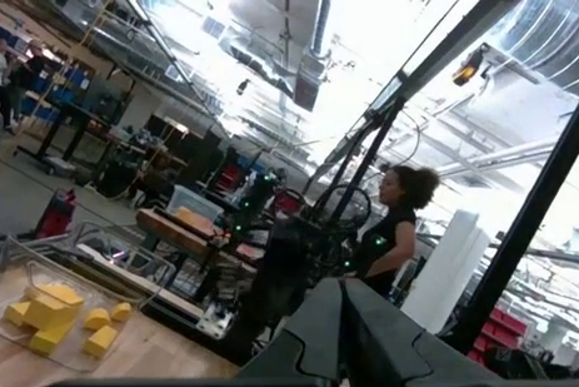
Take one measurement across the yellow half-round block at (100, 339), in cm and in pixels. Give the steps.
True span ≈ 4.4 cm
Endpoints: (91, 354), (109, 326)
Span in pixels = √((109 − 91)² + (354 − 326)²) = 33 px
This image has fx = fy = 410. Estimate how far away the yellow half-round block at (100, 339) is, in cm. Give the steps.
Distance = focal length × true span ÷ span in pixels = 410 × 4.4 ÷ 33 = 54.7 cm
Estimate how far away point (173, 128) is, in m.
4.88
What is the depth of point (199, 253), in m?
1.71
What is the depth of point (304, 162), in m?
4.96
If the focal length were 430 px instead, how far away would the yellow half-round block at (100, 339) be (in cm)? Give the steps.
Distance = focal length × true span ÷ span in pixels = 430 × 4.4 ÷ 33 = 57.3 cm
